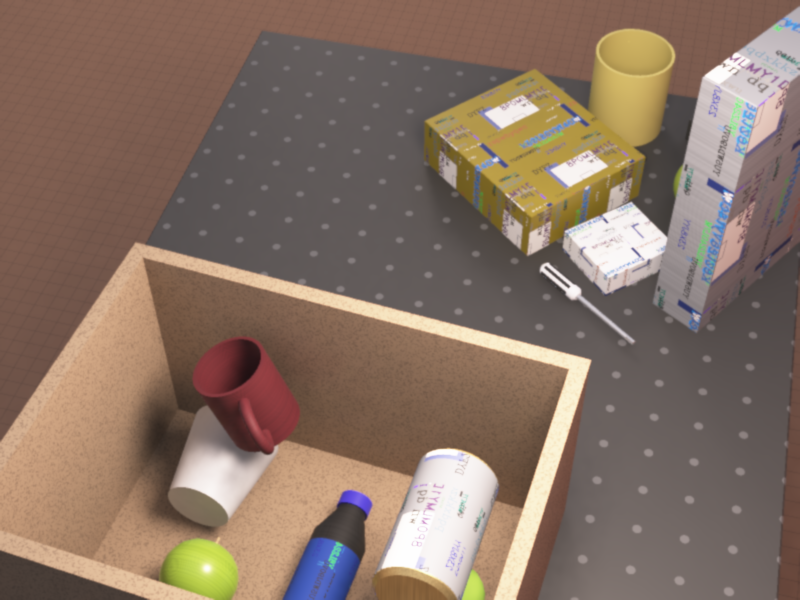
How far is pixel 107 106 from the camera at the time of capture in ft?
8.158

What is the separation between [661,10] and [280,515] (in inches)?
73.81

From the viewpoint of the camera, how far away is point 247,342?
106.6 centimetres

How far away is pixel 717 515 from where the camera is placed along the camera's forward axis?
3.746 ft

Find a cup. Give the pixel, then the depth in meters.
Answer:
(214,473), 1.087 meters

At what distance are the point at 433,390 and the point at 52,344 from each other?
119.1 centimetres

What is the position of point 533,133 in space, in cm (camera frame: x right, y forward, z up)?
(15.0, 140.1, 18.7)

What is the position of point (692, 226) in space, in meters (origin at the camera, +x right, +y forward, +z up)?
(0.282, 1.201, 0.071)

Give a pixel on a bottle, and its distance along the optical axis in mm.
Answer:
[332, 552], 1060 mm

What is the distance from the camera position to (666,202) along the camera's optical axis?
141.3 cm

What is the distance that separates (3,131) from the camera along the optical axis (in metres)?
2.439

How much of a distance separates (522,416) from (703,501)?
0.746ft

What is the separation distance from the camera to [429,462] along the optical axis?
3.151ft

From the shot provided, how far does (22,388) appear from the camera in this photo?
2.020 m

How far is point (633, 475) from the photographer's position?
3.843 feet

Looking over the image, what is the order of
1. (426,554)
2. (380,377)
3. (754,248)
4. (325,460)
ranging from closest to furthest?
(426,554) → (380,377) → (325,460) → (754,248)

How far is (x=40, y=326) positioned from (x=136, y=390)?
1061 mm

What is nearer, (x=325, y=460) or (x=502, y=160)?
(x=325, y=460)

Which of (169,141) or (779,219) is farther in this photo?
(169,141)
